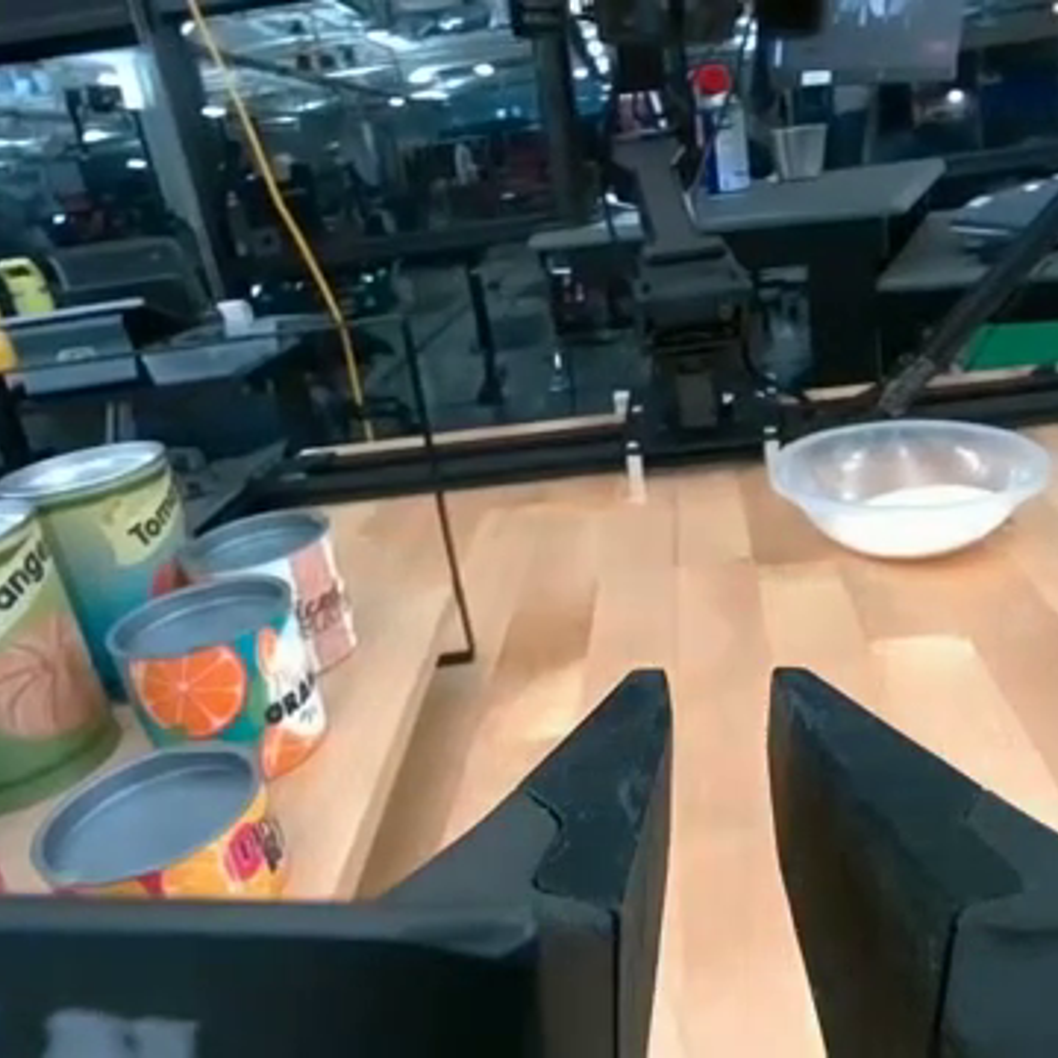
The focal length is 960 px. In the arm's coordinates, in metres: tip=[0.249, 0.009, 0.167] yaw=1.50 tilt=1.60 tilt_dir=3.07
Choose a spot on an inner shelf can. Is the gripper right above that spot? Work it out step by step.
Inner shelf can: pixel (210, 645)
Spot straight below the gripper: below the picture
Gap right in the picture ≈ -0.158 m
Gap up in the picture ≈ 0.191 m
Picture right, in the arm's axes = (cos(yaw), sin(yaw)) = (cos(1.50), sin(1.50)) = (0.071, 0.997)
Picture up, in the arm's axes = (-sin(yaw), cos(yaw)) = (-0.997, 0.071)
Move = gap right × picture right + gap up × picture up = -0.158 × (0.071, 0.997) + 0.191 × (-0.997, 0.071) = (-0.202, -0.144) m
New position = tip + move = (0.249, 0.009) + (-0.202, -0.144) = (0.047, -0.135) m
Distance to move = √((-0.202)² + (-0.144)²) = 0.248 m
Lined up (within 0.02 m)? 0.248 ≥ 0.02, so no
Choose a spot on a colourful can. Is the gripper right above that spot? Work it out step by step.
Colourful can: pixel (274, 545)
Spot straight below the gripper: below the picture
Gap right in the picture ≈ -0.171 m
Gap up in the picture ≈ 0.291 m
Picture right, in the arm's axes = (cos(yaw), sin(yaw)) = (cos(1.50), sin(1.50)) = (0.071, 0.997)
Picture up, in the arm's axes = (-sin(yaw), cos(yaw)) = (-0.997, 0.071)
Move = gap right × picture right + gap up × picture up = -0.171 × (0.071, 0.997) + 0.291 × (-0.997, 0.071) = (-0.302, -0.150) m
New position = tip + move = (0.249, 0.009) + (-0.302, -0.150) = (-0.053, -0.141) m
Distance to move = √((-0.302)² + (-0.150)²) = 0.337 m
Lined up (within 0.02 m)? 0.337 ≥ 0.02, so no
